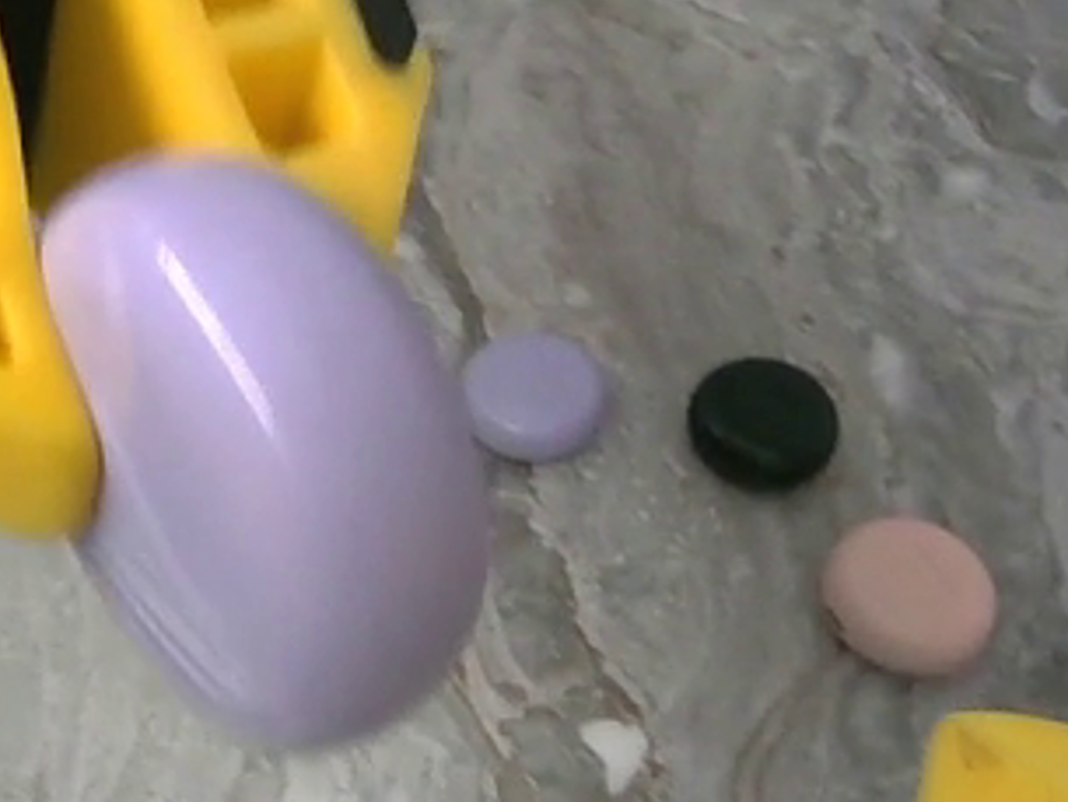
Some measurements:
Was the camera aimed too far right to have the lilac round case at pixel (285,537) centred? Yes.
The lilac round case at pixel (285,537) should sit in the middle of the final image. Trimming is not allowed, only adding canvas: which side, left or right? Left.
